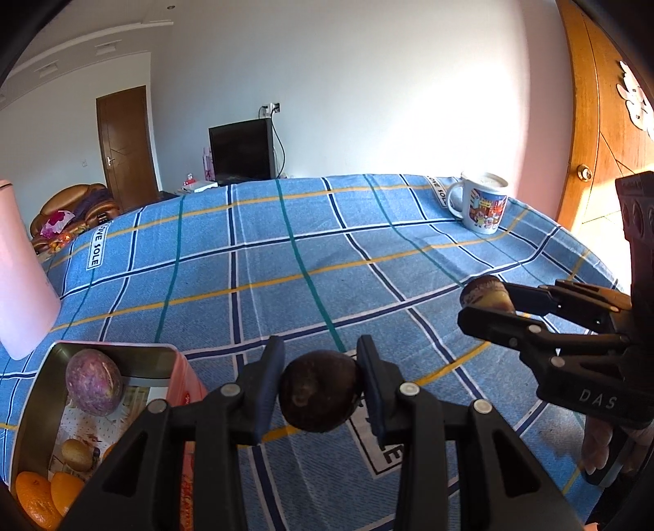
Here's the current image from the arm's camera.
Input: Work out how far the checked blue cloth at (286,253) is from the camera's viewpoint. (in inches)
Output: 12.0in.
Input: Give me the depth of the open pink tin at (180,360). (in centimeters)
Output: 12.4cm.
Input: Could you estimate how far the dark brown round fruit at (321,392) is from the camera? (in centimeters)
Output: 9.0cm.
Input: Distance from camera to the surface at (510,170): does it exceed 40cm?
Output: Yes.
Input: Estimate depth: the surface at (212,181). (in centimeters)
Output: 199.7cm.
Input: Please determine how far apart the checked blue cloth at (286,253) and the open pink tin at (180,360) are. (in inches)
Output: 7.9in.
